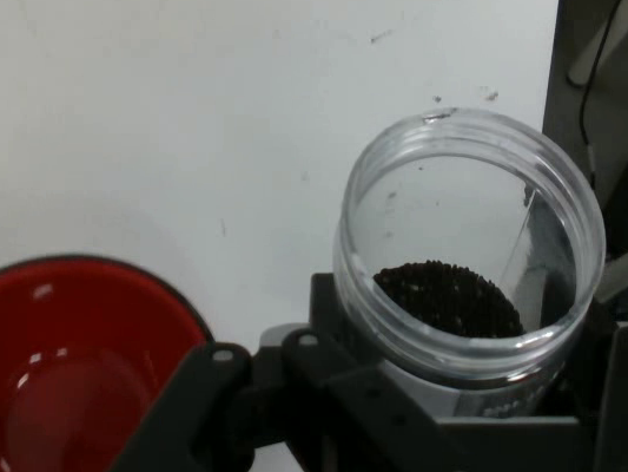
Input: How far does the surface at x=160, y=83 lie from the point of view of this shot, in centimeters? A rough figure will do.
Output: Around 51 cm
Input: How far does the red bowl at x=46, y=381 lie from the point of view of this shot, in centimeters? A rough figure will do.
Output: Around 41 cm
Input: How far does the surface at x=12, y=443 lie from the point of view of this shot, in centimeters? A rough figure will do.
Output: Around 39 cm
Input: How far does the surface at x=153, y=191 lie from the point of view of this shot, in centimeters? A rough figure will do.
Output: Around 47 cm
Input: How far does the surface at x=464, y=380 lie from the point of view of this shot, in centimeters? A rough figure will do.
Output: Around 16 cm
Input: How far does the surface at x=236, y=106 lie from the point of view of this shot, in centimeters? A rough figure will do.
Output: Around 51 cm
